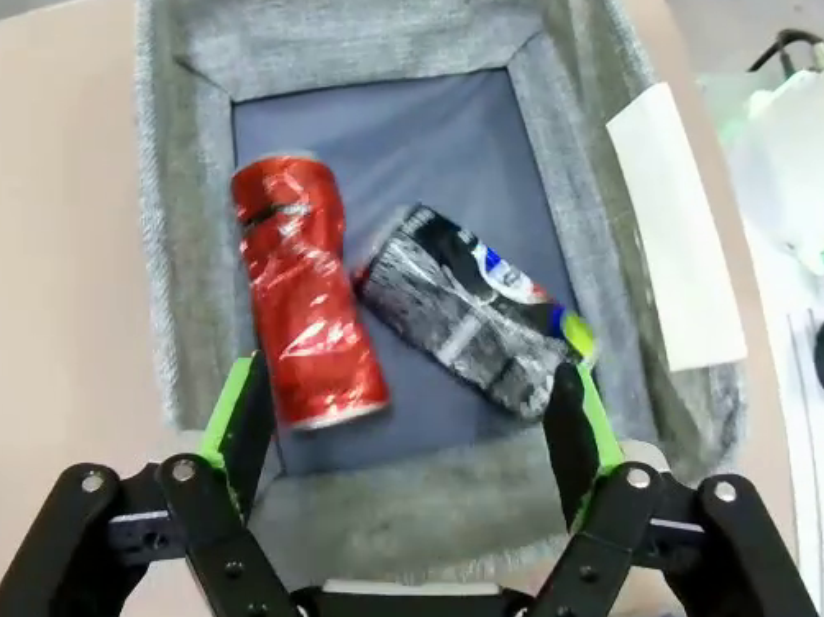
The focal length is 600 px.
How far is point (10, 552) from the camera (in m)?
0.259
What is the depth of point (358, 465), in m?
0.271
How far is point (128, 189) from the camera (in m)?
0.325
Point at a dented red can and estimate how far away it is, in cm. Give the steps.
Pixel: (306, 314)
Edges: (273, 158), (338, 422)
Span in the image = sqrt((338 - 273)^2 + (422 - 158)^2) = 272 px
Real span ≈ 12.1 cm
Distance from the camera = focal length * real span / span in the image = 600 * 12.1 / 272 = 26.7 cm
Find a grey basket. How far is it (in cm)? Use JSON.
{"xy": [338, 10], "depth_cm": 30.5}
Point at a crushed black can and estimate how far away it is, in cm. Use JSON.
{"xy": [471, 307], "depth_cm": 25.4}
